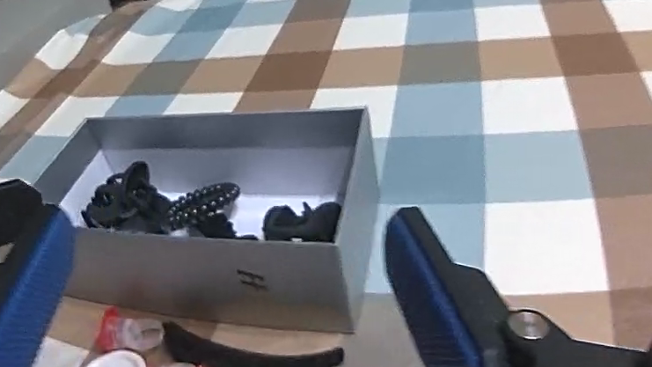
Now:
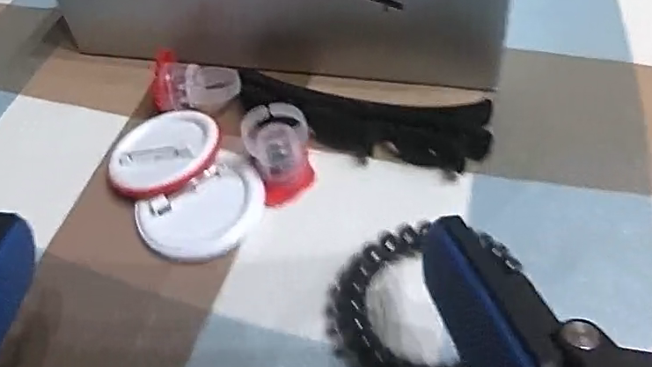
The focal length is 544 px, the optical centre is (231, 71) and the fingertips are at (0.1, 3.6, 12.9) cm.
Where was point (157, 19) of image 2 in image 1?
[105, 283]
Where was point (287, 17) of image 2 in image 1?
[193, 289]
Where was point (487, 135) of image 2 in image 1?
out of view
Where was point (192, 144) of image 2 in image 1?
out of view
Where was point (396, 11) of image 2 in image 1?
[264, 290]
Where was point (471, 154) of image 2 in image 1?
out of view
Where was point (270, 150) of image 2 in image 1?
out of view
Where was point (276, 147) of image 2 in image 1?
out of view
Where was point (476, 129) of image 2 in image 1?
out of view
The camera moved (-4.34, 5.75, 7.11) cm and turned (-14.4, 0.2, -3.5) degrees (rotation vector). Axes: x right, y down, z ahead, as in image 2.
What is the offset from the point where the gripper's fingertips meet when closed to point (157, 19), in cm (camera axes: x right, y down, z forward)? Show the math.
In image 1: (105, 283)
Lens distortion: too large to triangulate
Estimated depth ≈ 21.2 cm
Right of the camera = (x − centre x) × depth ÷ focal length = (157 − 231) × 21.2 ÷ 544 = -2.9 cm
Down from the camera = (y − centre y) × depth ÷ focal length = (19 − 71) × 21.2 ÷ 544 = -2.0 cm
Offset = (right, down, depth) − fingertips = (-2.9, -2.0, 21.2) − (0.1, 3.6, 12.9) = (-3.0, -5.6, 8.3) cm
Between the fingers? no
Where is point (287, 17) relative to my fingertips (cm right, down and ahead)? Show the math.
In image 1: (193, 289)
Lens distortion: too large to triangulate
Estimated depth ≈ 18.8 cm
Right of the camera = (x − centre x) × depth ÷ focal length = (287 − 231) × 18.8 ÷ 544 = 1.9 cm
Down from the camera = (y − centre y) × depth ÷ focal length = (17 − 71) × 18.8 ÷ 544 = -1.9 cm
Offset = (right, down, depth) − fingertips = (1.9, -1.9, 18.8) − (0.1, 3.6, 12.9) = (1.8, -5.5, 5.9) cm
Between the fingers? no
